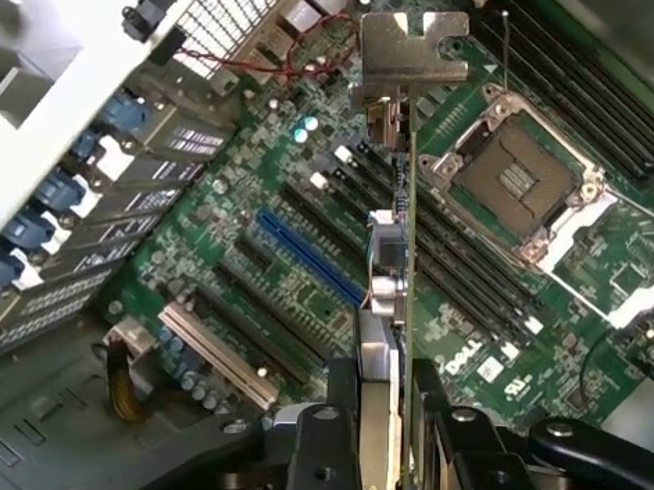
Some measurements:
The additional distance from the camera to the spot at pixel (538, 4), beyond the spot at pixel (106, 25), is 13.2 cm.
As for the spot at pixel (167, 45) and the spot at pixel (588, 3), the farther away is the spot at pixel (588, 3).
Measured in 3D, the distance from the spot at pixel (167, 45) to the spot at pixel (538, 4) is 22.3 cm.
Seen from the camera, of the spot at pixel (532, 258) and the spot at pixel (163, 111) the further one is the spot at pixel (532, 258).
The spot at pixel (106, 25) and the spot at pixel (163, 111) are 4.7 cm apart.
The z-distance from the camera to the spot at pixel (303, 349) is 33.4 cm.
